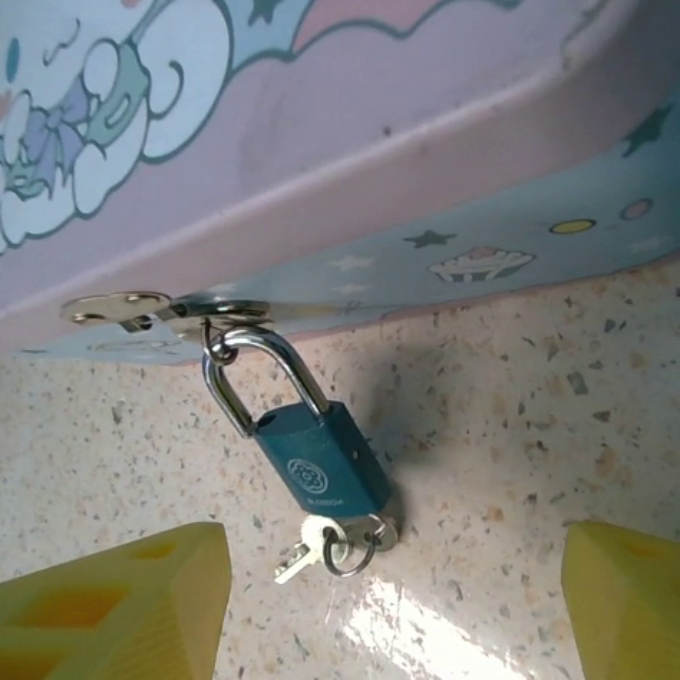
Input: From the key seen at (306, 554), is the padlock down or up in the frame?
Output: up
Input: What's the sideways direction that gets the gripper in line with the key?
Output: left
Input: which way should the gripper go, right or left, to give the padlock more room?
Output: right
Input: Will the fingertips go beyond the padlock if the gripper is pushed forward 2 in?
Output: yes
